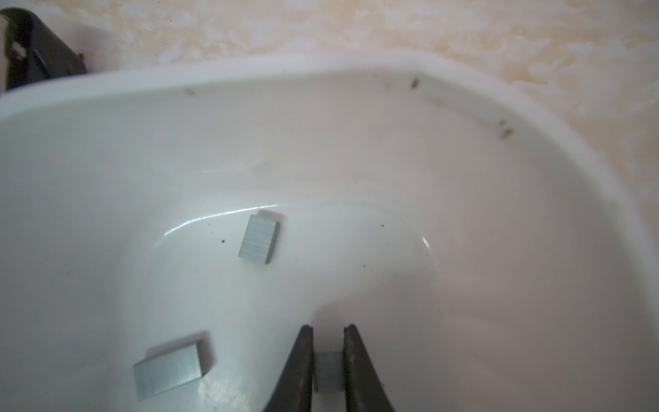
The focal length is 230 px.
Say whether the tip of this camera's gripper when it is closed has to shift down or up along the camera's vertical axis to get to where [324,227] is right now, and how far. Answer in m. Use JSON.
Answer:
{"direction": "up", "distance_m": 0.041}

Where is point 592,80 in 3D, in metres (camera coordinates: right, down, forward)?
(0.146, -0.065, 0.127)

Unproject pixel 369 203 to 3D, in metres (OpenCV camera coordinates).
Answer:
(0.020, -0.001, 0.109)

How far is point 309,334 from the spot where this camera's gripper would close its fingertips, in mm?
12

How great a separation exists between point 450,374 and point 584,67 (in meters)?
0.169

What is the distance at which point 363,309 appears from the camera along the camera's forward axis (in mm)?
100

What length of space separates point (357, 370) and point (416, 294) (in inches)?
1.79

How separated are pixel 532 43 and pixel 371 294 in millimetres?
160

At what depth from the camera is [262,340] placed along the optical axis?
0.320 ft

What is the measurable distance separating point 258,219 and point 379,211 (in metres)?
0.055

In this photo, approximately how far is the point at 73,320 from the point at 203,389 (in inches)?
2.05

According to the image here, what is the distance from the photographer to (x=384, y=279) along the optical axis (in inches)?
4.04

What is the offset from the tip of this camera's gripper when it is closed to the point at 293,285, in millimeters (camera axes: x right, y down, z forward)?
(-14, -18, 7)

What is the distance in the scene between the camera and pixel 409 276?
103mm

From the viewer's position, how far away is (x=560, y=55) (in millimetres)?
130

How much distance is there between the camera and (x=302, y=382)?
6.5cm

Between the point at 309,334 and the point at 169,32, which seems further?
the point at 169,32

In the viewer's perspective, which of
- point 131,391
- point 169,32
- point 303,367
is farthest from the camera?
point 169,32

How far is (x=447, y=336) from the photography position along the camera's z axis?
0.318ft

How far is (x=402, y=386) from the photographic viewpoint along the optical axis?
9.5 cm

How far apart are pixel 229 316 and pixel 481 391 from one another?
10.5 centimetres

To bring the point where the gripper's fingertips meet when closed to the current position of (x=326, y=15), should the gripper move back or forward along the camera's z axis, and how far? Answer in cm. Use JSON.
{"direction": "forward", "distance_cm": 3.9}

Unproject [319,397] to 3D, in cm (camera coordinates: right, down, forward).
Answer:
(-0.3, 7.3, 9.4)

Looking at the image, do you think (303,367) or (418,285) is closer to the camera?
(303,367)

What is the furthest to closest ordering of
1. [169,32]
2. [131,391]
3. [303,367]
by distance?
1. [169,32]
2. [131,391]
3. [303,367]

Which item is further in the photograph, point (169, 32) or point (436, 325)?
point (169, 32)

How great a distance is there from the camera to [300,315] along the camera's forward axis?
0.100 metres
